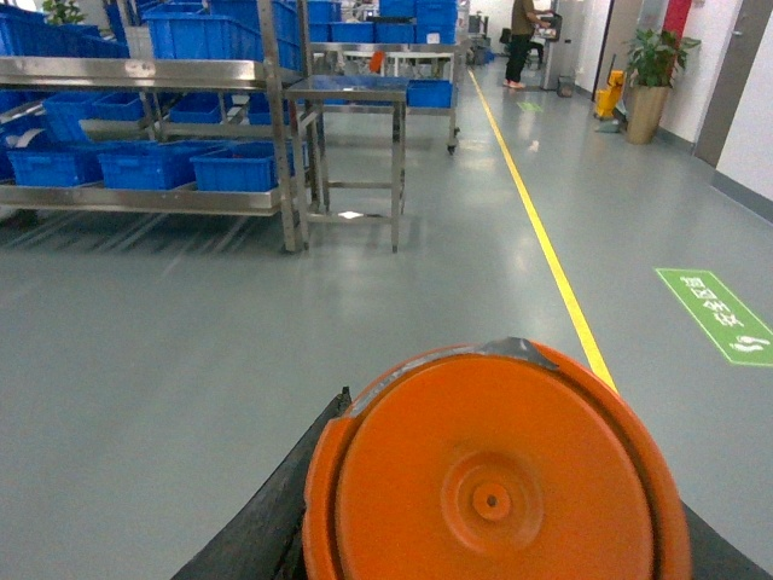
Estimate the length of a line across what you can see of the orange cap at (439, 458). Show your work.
Actual size ≈ 5.1 cm
Opposite edges: (311, 458), (663, 458)
Size in pixels = 663 − 311 = 352 px
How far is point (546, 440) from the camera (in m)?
0.064
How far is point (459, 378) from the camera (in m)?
0.068
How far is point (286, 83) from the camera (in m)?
2.291
